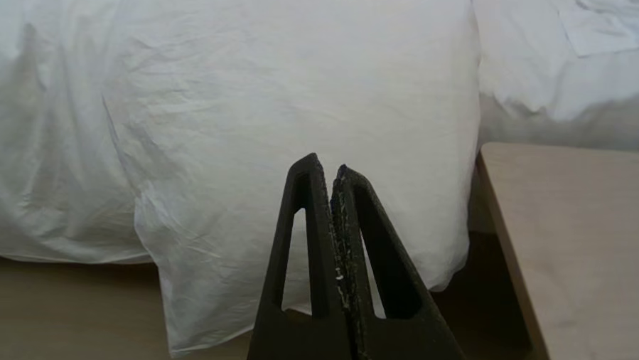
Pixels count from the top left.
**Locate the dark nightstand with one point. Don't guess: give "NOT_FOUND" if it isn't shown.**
NOT_FOUND

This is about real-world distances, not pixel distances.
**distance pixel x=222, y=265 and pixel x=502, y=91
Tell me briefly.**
approx 374 millimetres

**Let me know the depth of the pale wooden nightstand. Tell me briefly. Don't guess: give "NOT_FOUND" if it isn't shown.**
Roughly 409 millimetres from the viewpoint.

